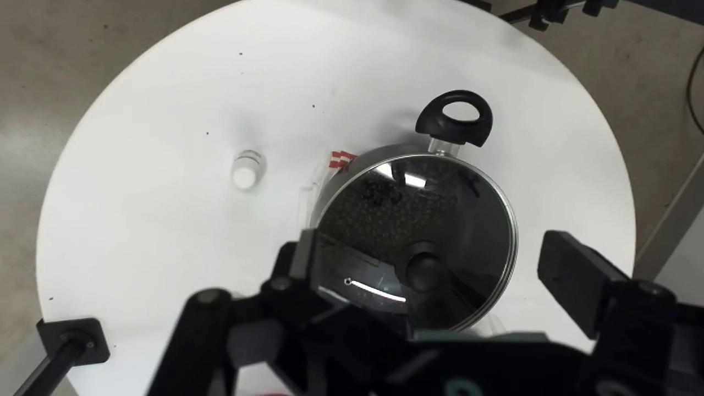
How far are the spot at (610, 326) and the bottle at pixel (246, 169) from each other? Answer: 463 mm
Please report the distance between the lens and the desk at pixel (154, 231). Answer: 555 mm
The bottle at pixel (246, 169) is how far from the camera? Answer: 509 mm
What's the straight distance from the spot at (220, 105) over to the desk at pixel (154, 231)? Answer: 200 mm
